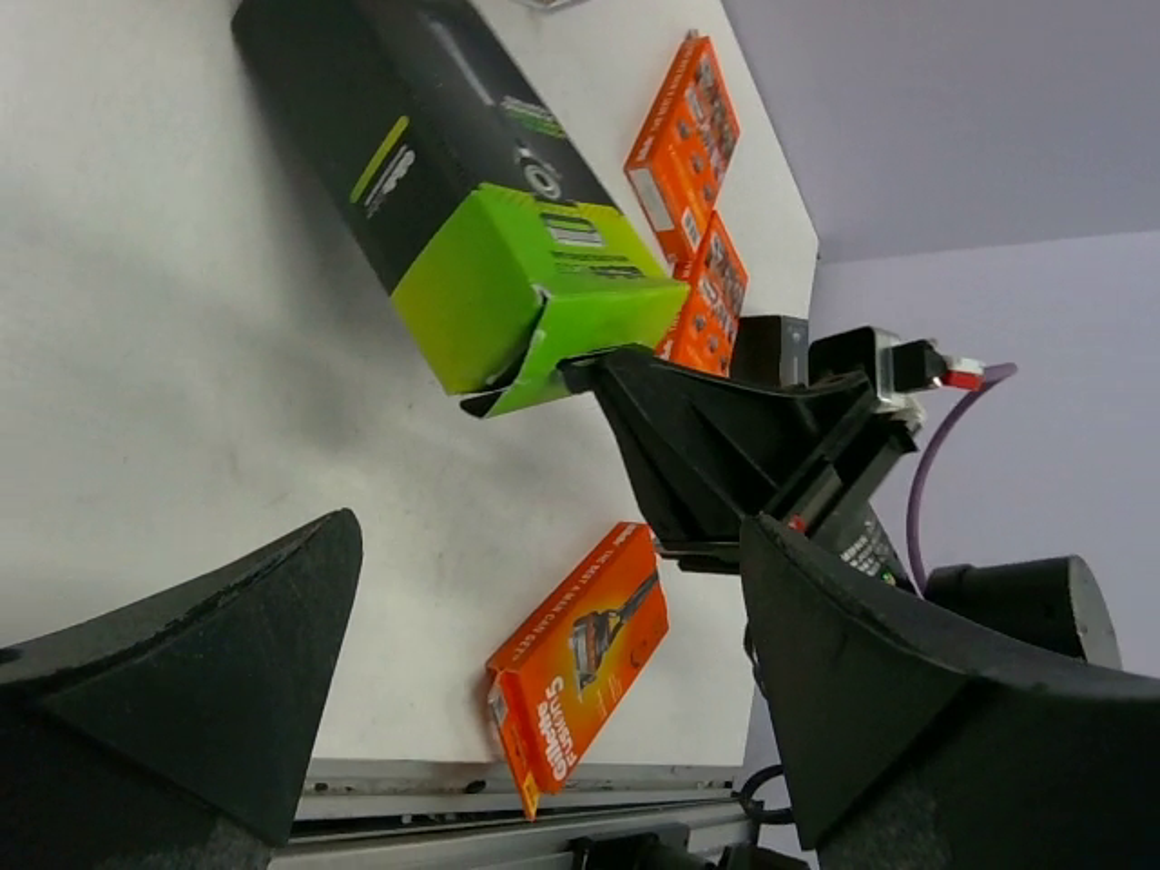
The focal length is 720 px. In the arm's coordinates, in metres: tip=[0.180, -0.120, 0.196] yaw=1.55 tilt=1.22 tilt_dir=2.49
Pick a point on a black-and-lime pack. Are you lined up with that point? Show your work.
Black-and-lime pack: at (513, 267)
Where the gripper would land if lowered straight down: (113, 480)
Offset right in the image ~ 0.057 m
Offset up in the image ~ 0.070 m
Image right, in the arm's axes = (cos(yaw), sin(yaw)) = (cos(1.55), sin(1.55)) = (0.021, 1.000)
Image up, in the arm's axes = (-sin(yaw), cos(yaw)) = (-1.000, 0.021)
Move = offset right * image right + offset up * image up = 0.057 * (0.021, 1.000) + 0.070 * (-1.000, 0.021) = (-0.069, 0.058) m
Target = tip + move = (0.180, -0.120) + (-0.069, 0.058) = (0.111, -0.062) m
Distance to move = sqrt((-0.069)**2 + 0.058**2) = 0.090 m
Lined up (within 0.02 m)? 0.090 >= 0.02, so no
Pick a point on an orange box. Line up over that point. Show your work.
Orange box: at (566, 669)
Where the gripper would land if lowered straight down: (113, 480)
Offset right in the image ~ 0.253 m
Offset up in the image ~ -0.134 m
Image right, in the arm's axes = (cos(yaw), sin(yaw)) = (cos(1.55), sin(1.55)) = (0.021, 1.000)
Image up, in the arm's axes = (-sin(yaw), cos(yaw)) = (-1.000, 0.021)
Move = offset right * image right + offset up * image up = 0.253 * (0.021, 1.000) + (-0.134) * (-1.000, 0.021) = (0.139, 0.250) m
Target = tip + move = (0.180, -0.120) + (0.139, 0.250) = (0.319, 0.130) m
Distance to move = sqrt(0.139**2 + 0.250**2) = 0.286 m
Lined up already (within 0.02 m)? 0.286 >= 0.02, so no
